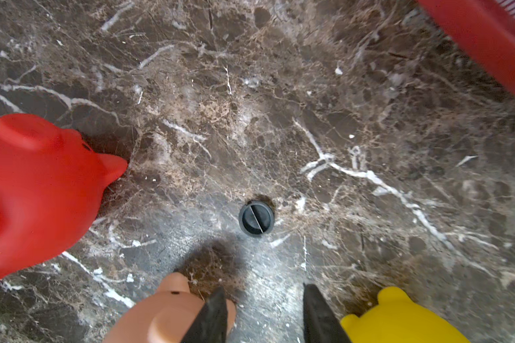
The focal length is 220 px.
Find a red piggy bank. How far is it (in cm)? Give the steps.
Location: (29, 179)
Opposite edges: (38, 116), (38, 263)
Span in the image = 263 − 116 = 147 px
Physical span ≈ 10.9 cm
Distance = focal length × physical span / span in the image = 220 × 10.9 / 147 = 16.3 cm
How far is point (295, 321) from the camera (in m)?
0.23
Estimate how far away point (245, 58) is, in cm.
21.2
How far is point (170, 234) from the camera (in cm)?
23.8
